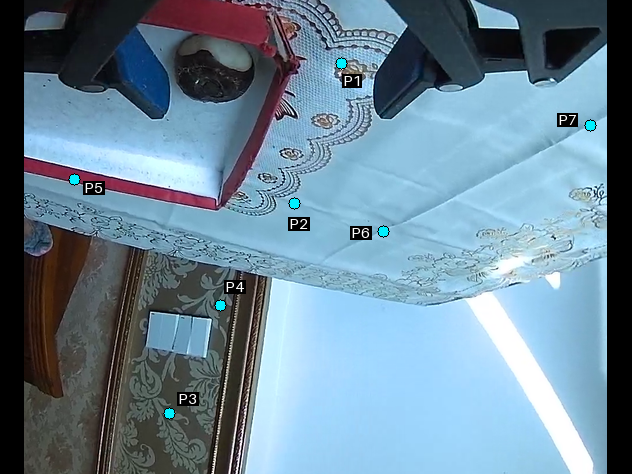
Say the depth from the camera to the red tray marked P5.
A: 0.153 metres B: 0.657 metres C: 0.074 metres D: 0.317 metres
D: 0.317 metres
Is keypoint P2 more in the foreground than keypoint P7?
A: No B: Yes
A: No
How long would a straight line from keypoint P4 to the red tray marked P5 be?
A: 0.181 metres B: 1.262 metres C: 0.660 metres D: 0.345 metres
C: 0.660 metres
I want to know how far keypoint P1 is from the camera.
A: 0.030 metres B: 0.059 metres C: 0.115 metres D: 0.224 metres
D: 0.224 metres
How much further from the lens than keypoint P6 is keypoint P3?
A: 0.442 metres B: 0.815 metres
A: 0.442 metres
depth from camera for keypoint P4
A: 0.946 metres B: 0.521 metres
A: 0.946 metres
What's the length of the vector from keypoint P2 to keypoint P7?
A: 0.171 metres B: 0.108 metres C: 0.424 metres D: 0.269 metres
D: 0.269 metres
